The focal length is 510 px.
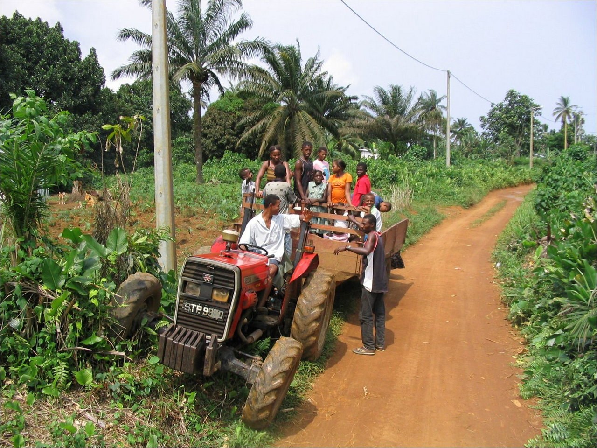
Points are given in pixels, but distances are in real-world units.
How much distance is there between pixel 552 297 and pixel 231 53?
17813 millimetres

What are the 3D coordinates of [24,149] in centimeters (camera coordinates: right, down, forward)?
(-269, -73, 496)

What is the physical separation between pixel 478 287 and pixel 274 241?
216 inches

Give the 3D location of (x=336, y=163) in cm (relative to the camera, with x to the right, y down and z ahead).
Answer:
(62, -100, 836)

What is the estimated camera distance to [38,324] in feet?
15.8

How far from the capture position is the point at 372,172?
82.6 feet

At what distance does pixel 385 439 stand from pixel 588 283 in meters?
2.92

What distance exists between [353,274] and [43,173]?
407cm

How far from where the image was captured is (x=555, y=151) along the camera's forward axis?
4191cm

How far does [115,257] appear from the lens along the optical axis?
5.31 metres

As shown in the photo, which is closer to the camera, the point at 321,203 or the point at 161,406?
the point at 161,406

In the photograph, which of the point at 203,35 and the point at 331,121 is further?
the point at 331,121

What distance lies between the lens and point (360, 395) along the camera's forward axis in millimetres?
5586

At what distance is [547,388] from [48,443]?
4.90 metres

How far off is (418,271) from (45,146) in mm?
7930

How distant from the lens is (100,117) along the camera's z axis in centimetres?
2544

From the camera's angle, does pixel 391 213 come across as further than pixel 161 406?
Yes

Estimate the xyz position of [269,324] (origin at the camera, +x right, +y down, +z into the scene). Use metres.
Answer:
(-0.31, 1.10, 5.54)

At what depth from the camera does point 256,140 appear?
99.0 feet

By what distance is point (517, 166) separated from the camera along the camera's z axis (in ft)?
141

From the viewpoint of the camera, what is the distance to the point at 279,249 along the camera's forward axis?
5.84 m

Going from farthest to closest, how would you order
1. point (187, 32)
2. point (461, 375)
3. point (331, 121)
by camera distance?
1. point (331, 121)
2. point (187, 32)
3. point (461, 375)

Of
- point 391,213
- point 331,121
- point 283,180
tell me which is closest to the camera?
point 283,180
